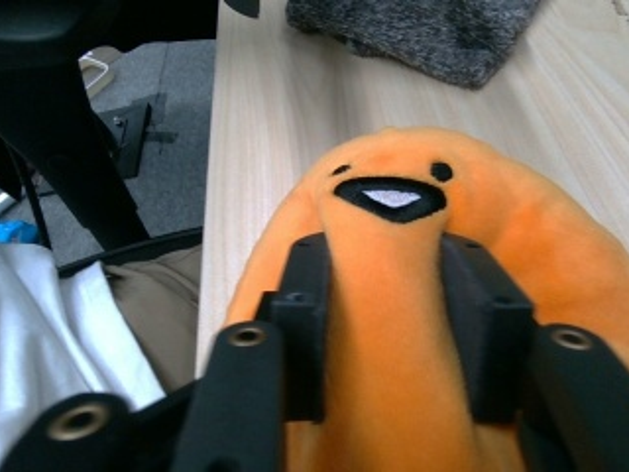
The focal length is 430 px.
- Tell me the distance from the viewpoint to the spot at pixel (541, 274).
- It's about 4.3 in away.
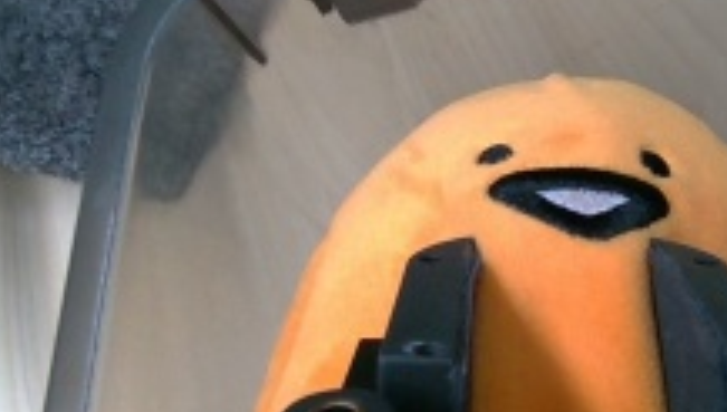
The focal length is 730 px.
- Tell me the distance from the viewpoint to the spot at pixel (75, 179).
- It's about 12.6 in away.
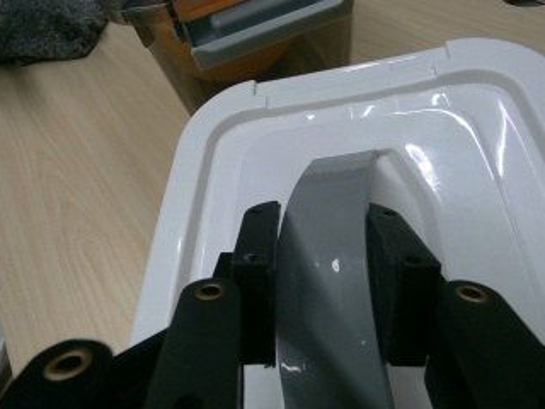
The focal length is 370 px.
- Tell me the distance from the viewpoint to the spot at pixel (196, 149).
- It's about 7.0 in away.
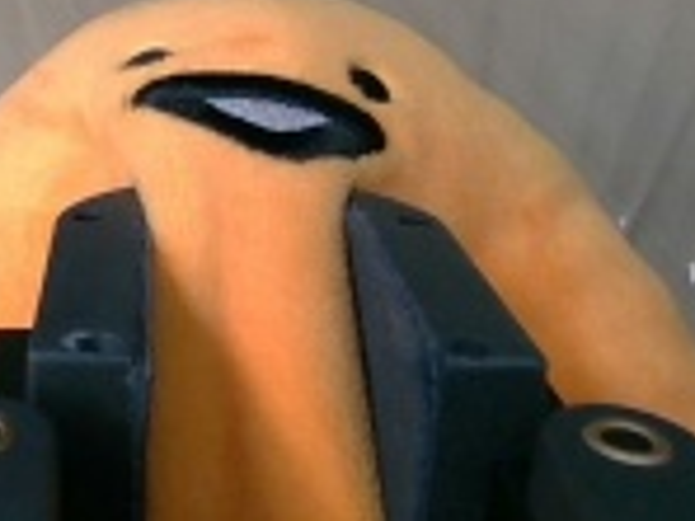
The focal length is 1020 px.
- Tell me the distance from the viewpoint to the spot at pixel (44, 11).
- It's about 6.7 in away.
